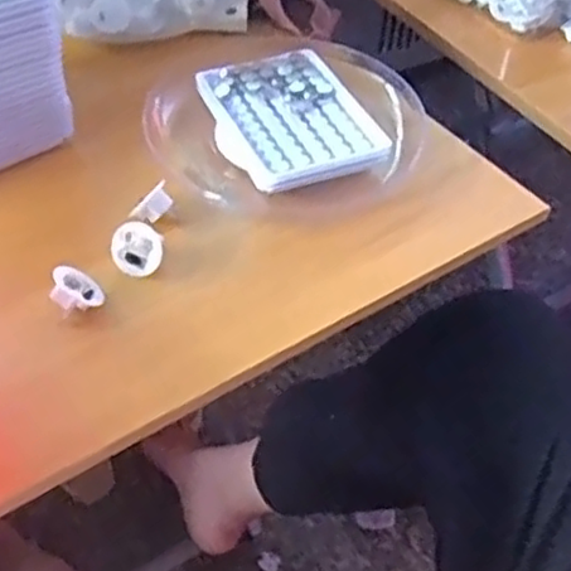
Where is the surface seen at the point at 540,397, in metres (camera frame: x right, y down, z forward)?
(0.165, 0.073, 0.540)

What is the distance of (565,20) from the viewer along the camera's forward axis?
0.785 metres

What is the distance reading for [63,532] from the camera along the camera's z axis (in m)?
0.942

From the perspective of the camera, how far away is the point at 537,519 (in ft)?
1.720

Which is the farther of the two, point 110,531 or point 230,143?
point 110,531

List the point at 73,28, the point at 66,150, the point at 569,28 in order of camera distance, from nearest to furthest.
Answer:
the point at 66,150, the point at 73,28, the point at 569,28

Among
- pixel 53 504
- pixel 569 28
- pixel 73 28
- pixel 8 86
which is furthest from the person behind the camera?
pixel 53 504

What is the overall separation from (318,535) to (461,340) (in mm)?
490

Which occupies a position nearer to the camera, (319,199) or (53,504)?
(319,199)

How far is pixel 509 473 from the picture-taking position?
539 millimetres

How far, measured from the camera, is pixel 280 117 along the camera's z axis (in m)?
0.580

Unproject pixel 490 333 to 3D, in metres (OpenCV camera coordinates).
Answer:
(0.138, 0.032, 0.559)

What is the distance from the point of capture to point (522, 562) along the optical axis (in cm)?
52.4

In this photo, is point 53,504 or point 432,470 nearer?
point 432,470

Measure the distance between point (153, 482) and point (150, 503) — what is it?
0.026 meters

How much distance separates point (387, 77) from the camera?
0.626m

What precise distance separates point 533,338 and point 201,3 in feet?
1.203

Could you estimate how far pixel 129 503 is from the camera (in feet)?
3.312

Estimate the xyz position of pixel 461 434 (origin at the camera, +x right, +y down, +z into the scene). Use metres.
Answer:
(0.121, 0.102, 0.569)

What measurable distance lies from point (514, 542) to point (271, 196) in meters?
0.274

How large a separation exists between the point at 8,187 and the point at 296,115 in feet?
0.681

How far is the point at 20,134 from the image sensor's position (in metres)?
0.547

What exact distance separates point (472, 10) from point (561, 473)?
481 mm
